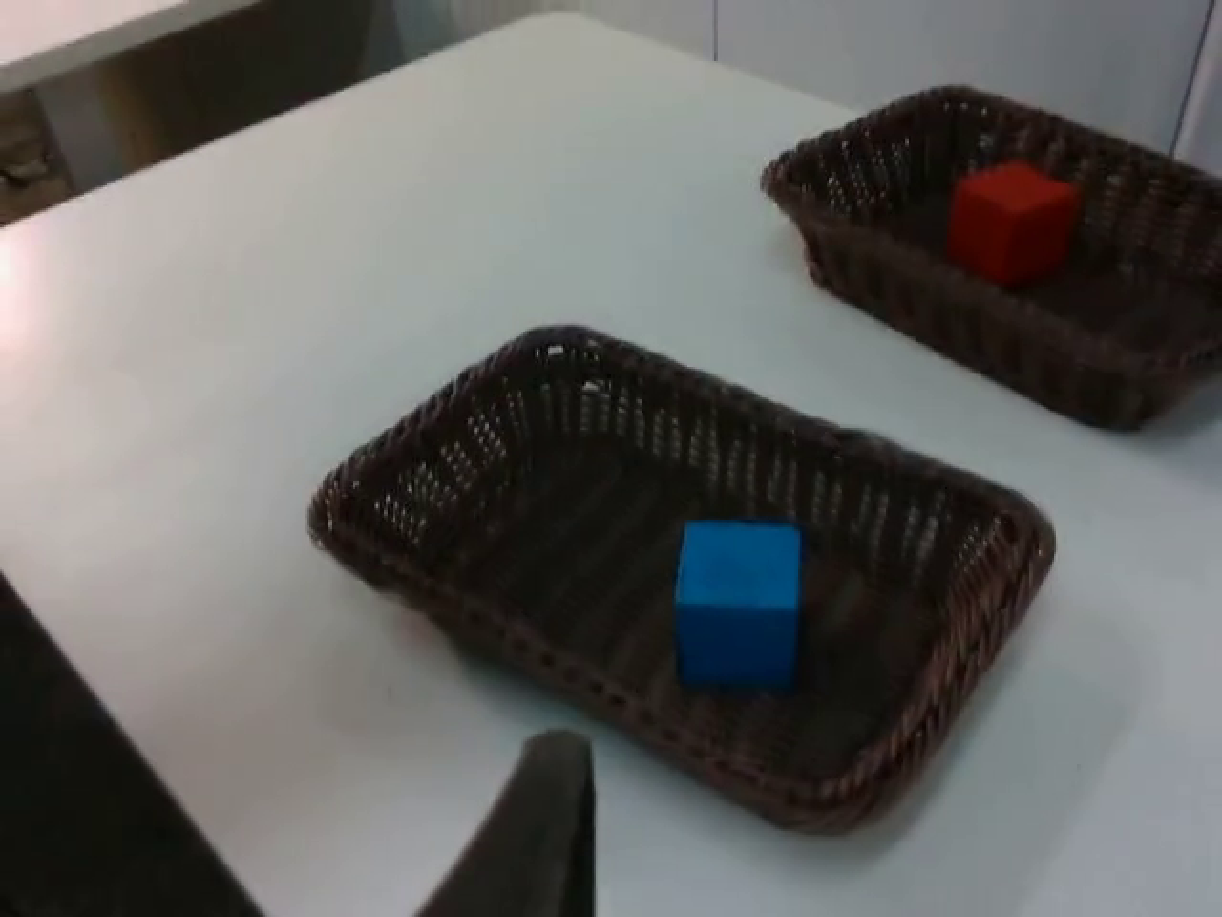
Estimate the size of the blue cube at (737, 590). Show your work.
True size: about 6.9 cm
Edge pixels: (735, 686), (740, 522)
Apparent size = sqrt((740 - 735)^2 + (686 - 522)^2) = 164 px
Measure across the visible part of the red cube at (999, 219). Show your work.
True size: about 7.1 cm
Edge pixels: (952, 206), (1070, 240)
Apparent size = sqrt((1070 - 952)^2 + (240 - 206)^2) = 123 px
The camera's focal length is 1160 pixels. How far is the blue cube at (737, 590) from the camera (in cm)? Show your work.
Distance from the camera = focal length * true size / apparent size = 1160 * 6.9 / 164 = 48.8 cm
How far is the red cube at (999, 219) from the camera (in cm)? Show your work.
Distance from the camera = focal length * true size / apparent size = 1160 * 7.1 / 123 = 67.0 cm
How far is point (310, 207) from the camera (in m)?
0.858
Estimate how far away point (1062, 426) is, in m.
0.623
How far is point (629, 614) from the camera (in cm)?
53.0
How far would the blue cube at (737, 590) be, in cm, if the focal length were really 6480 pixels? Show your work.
Distance from the camera = focal length * true size / apparent size = 6480 * 6.9 / 164 = 272.6 cm
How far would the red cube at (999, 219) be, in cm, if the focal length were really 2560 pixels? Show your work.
Distance from the camera = focal length * true size / apparent size = 2560 * 7.1 / 123 = 147.8 cm
